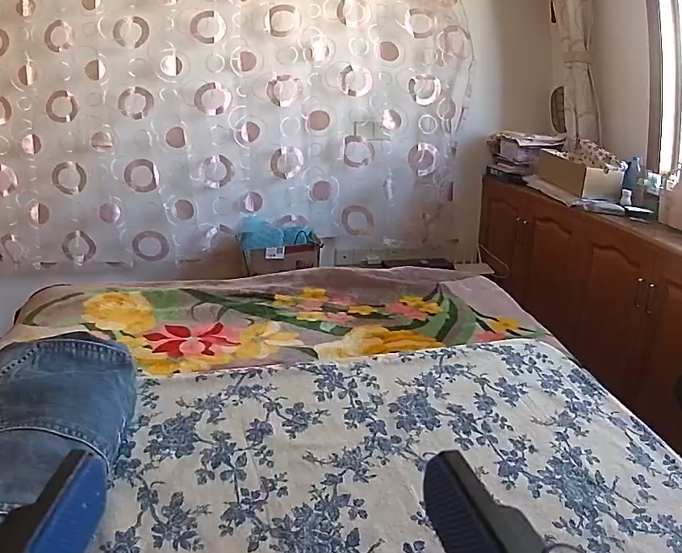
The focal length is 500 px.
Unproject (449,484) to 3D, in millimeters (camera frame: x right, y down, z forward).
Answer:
(25, 44, 100)

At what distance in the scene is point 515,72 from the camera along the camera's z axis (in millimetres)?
2269

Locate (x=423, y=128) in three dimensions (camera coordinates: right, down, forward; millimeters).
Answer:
(390, -681, 2204)

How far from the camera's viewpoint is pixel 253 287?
147.0cm

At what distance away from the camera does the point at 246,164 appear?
82.88 inches

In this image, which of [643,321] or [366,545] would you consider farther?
[643,321]

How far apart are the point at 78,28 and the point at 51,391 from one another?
1966mm

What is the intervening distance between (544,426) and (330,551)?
0.837 ft

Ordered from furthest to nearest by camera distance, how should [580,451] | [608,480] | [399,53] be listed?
[399,53]
[580,451]
[608,480]

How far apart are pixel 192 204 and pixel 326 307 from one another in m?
1.004

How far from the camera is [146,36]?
180.0 centimetres

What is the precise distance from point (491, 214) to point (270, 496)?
2.210m

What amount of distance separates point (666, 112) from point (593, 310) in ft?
2.989

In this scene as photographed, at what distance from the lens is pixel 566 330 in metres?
1.858

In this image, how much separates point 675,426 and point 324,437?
4.701ft

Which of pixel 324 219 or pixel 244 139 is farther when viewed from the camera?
pixel 324 219

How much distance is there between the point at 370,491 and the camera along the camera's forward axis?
365mm

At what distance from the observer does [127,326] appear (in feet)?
3.964

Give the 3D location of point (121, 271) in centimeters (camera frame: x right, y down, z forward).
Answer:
(-98.2, -3.7, 208.6)

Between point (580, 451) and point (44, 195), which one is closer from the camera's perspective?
point (580, 451)

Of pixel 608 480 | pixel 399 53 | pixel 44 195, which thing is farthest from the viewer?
pixel 399 53

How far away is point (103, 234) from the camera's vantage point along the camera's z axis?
2.015 metres

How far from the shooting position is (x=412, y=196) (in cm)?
230.1
